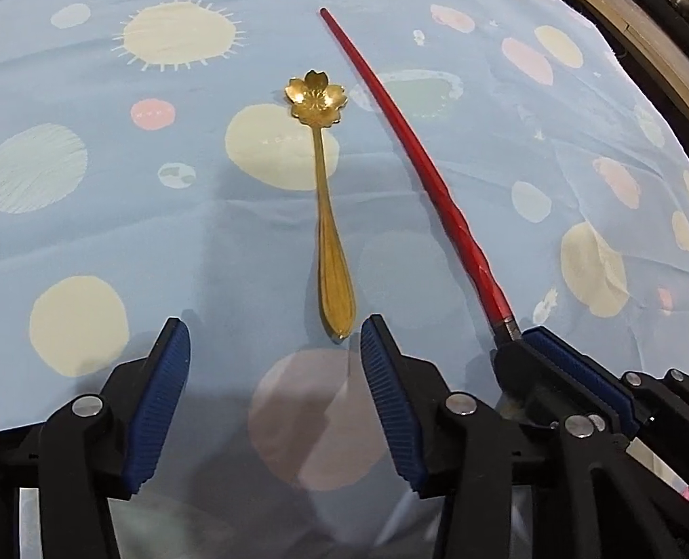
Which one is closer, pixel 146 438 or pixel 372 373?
pixel 146 438

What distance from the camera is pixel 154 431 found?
3.13 inches

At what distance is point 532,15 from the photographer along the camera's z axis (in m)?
0.307

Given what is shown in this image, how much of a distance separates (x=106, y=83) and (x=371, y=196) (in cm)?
13.2

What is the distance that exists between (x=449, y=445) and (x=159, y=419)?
0.205 ft

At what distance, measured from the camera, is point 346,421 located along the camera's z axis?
129 millimetres

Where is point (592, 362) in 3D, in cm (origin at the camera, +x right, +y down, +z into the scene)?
(9.1, 3.3, 13.1)

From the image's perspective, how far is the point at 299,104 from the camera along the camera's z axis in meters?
0.172

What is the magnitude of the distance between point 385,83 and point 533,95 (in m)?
0.116

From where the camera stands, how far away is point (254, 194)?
152 millimetres

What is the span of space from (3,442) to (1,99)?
6.47 inches

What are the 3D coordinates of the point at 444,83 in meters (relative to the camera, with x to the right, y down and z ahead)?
(0.060, -0.108, 0.214)

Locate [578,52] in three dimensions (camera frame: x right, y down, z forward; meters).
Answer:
(0.231, -0.196, 0.305)

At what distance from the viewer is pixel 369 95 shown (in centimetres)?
19.3

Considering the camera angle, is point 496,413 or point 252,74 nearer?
point 496,413

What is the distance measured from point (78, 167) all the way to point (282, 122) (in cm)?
8.9

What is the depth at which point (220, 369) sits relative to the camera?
12.4 centimetres

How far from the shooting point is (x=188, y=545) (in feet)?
0.328

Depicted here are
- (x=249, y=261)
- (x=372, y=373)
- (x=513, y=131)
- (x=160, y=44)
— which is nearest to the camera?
(x=372, y=373)

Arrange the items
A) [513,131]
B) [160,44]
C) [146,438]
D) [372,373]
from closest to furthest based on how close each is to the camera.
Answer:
[146,438] < [372,373] < [160,44] < [513,131]

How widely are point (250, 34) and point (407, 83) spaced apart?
3.51 inches

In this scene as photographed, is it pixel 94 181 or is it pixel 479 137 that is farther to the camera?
pixel 479 137

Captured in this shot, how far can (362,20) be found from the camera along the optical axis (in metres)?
0.222
